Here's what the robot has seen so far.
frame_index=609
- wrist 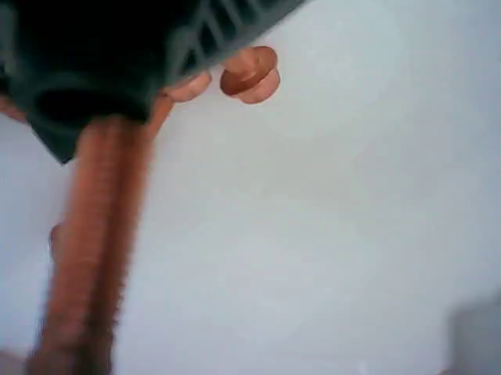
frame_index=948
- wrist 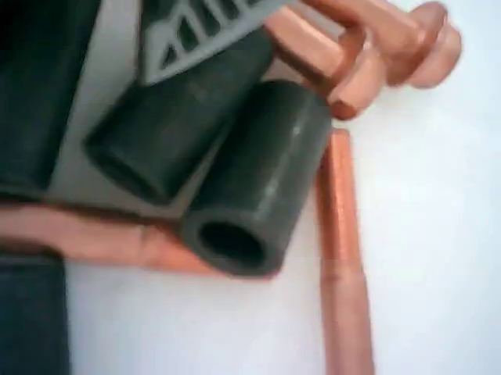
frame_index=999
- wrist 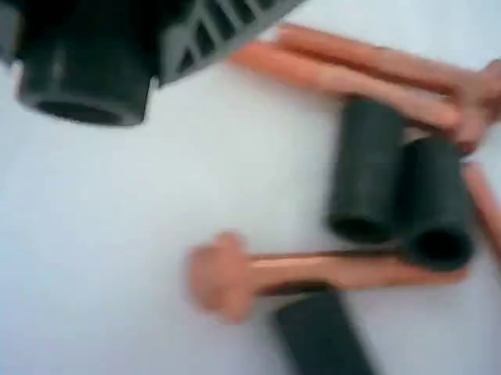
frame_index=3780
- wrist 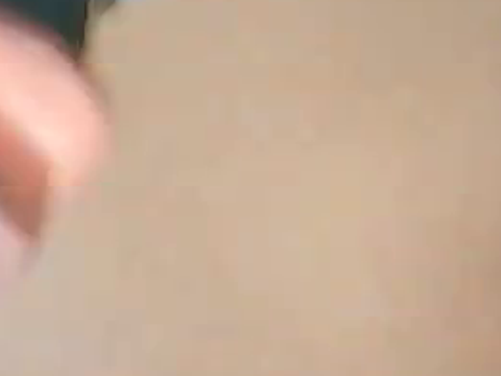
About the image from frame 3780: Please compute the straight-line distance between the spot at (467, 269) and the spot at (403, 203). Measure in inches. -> Estimated: 0.7 in.
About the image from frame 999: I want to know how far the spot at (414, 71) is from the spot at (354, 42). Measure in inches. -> Best guess: 1.2 in.
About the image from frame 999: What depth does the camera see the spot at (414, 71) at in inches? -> Its depth is about 6.7 in.
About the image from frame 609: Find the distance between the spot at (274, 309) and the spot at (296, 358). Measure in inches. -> Best guess: 1.2 in.
